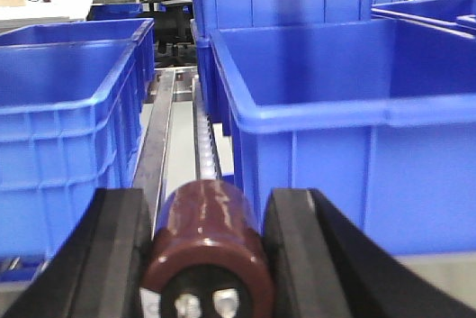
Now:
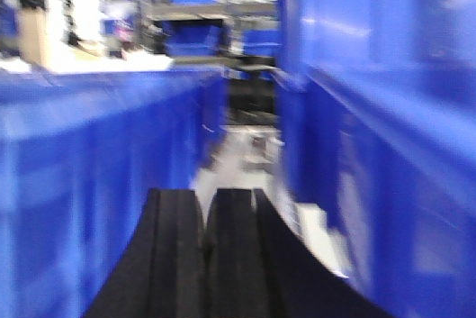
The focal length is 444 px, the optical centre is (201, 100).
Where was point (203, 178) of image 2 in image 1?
[145, 110]
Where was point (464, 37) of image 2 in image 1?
[308, 6]
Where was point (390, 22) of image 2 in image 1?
out of view
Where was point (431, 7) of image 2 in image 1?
out of view
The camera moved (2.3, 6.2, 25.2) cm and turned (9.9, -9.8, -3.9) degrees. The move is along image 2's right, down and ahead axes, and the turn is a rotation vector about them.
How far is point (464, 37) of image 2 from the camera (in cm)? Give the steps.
Same point in image 1: (308, 6)
Lens distortion: small
Without the rotation = (308, 6) rotated by (-9.9, 9.8, 3.9) degrees = (394, 91)
Parallax in x = 394 - 464 = -70 px
Pixels from centre = 394 - 201 = 193 px
Depth = (focal length * move right - pixels from centre * move ahead) / parallax = (444 * 2.3 - 193 * 25.2) / (-70) = (1021.2 - 4863.6) / (-70) = -3842.4 / (-70) = 54.9 cm
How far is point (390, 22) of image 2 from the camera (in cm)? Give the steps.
Same point in image 1: out of view, so can't triangulate
Depth ~ 55.4 cm
